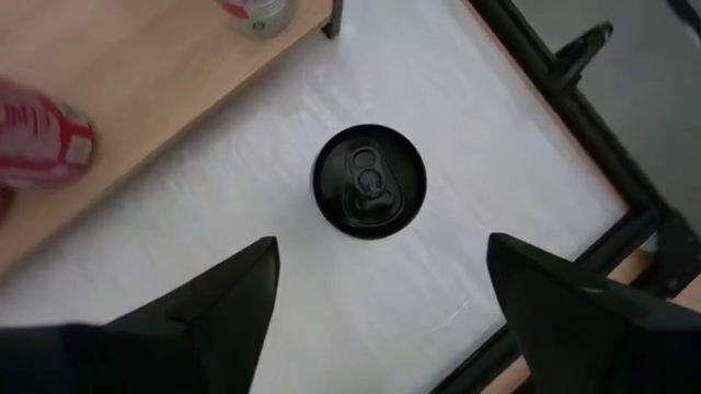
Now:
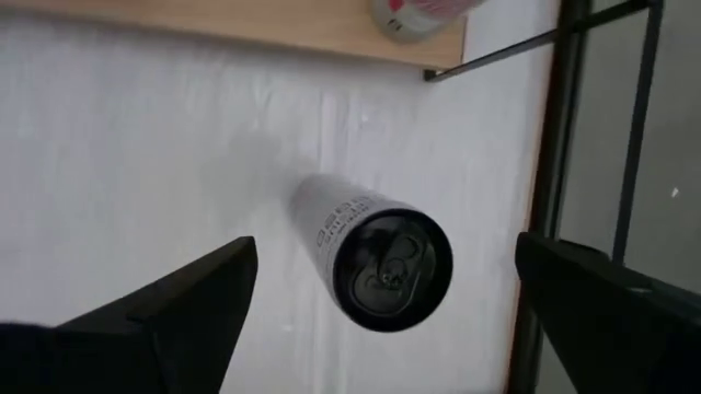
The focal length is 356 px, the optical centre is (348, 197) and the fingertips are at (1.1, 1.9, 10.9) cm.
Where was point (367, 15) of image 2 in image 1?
[233, 33]
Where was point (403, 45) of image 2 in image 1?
[281, 32]
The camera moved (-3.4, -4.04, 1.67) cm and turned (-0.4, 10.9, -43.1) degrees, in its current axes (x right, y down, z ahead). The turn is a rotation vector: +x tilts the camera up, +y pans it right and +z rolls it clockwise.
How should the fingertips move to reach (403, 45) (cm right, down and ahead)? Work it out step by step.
Match in image 1: (281, 32)
Lens distortion: small
Without the rotation = (281, 32) rotated by (0.4, -10.9, 43.1) degrees = (352, 0)
Parallax in x = 352 - 403 = -51 px
Pixels from centre = 352 - 348 = 4 px
Depth = (focal length × move right - pixels from centre × move ahead) / parallax = (356 × (-3.4) - 4 × 1.67) / (-51) = (-1210.4 - 6.68) / (-51) = -1217.08 / (-51) = 23.9 cm
Right of the camera = (x - centre x) × depth / focal length = (403 - 348) × 23.9 / 356 = 3.7 cm
Down from the camera = (y - centre y) × depth / focal length = (45 - 197) × 23.9 / 356 = -10.2 cm
From the fingertips = (right, down, depth) - fingertips = (3.7, -10.2, 23.9) - (1.1, 1.9, 10.9) = (2.6, -12.1, 13.0) cm
Between the fingers? no
